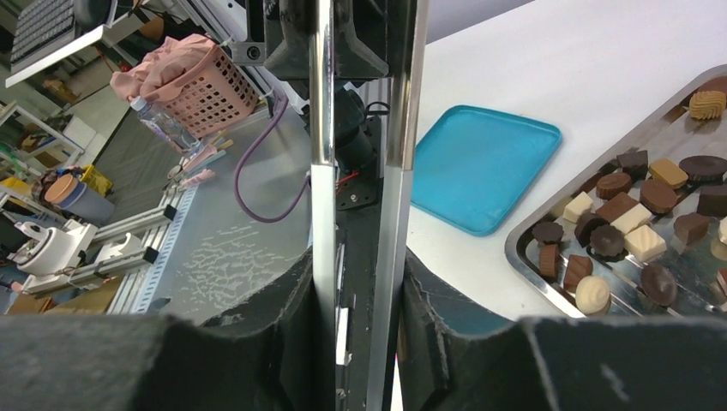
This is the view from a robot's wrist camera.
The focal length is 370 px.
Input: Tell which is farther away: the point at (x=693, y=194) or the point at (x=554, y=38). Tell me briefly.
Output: The farther one is the point at (x=554, y=38).
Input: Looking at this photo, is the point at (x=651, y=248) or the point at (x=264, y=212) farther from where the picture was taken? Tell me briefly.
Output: The point at (x=264, y=212) is more distant.
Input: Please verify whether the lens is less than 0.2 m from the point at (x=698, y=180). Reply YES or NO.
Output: NO
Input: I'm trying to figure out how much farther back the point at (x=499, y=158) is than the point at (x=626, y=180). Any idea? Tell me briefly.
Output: Roughly 0.107 m.
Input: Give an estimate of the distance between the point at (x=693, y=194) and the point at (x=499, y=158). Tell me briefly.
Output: 0.203 m
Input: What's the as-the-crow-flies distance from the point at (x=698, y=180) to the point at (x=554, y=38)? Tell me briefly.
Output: The distance is about 0.329 m.
